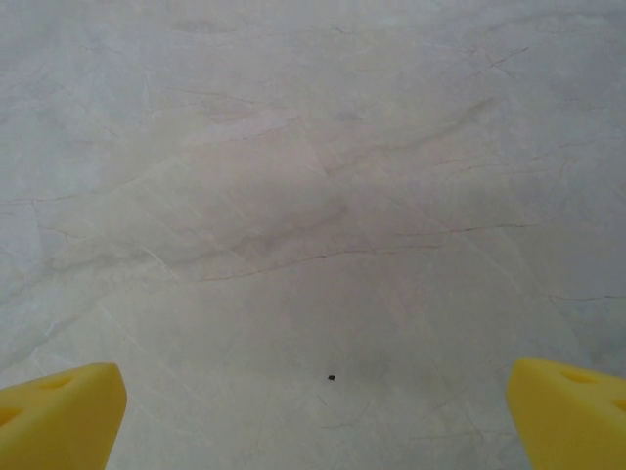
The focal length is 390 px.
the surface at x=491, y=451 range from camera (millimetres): 145
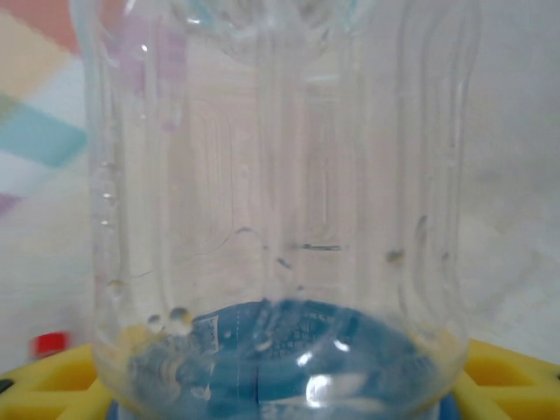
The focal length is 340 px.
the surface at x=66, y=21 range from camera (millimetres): 313
